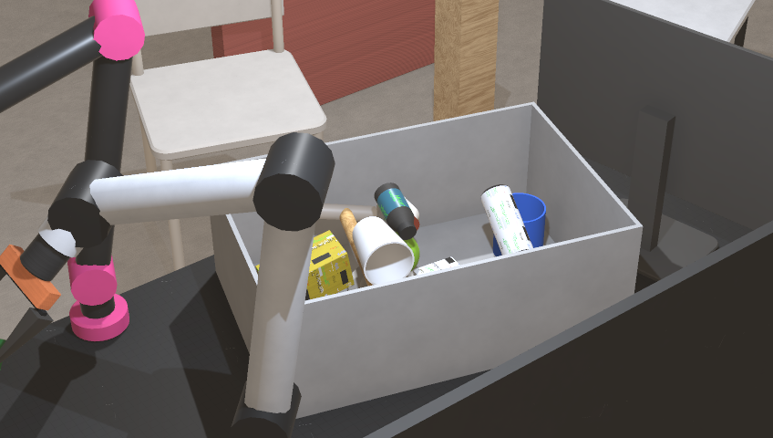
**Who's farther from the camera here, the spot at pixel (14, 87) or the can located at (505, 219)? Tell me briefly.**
The can located at (505, 219).

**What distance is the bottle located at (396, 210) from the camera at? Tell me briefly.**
I'd say 2.15m.

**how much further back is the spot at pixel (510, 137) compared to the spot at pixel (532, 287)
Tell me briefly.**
Looks like 0.33m.

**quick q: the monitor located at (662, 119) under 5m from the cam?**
yes

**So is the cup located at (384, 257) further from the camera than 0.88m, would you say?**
yes

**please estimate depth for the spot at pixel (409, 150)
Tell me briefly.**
Roughly 2.29m.

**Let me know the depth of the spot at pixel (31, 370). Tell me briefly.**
Estimated at 2.10m.

